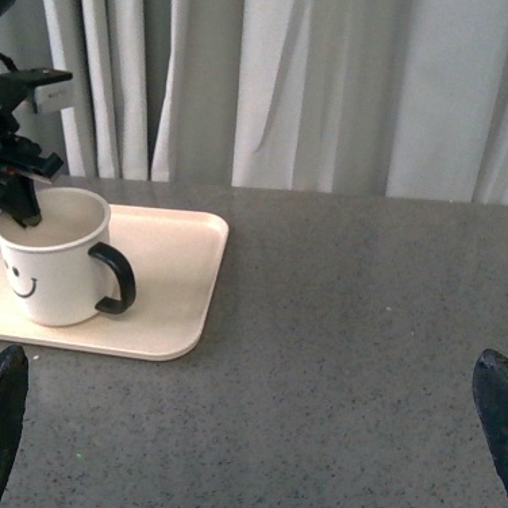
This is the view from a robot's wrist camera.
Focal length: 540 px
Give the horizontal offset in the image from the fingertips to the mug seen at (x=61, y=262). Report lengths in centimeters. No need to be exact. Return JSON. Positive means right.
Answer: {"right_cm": -12}
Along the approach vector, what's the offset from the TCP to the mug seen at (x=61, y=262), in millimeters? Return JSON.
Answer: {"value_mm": 282}
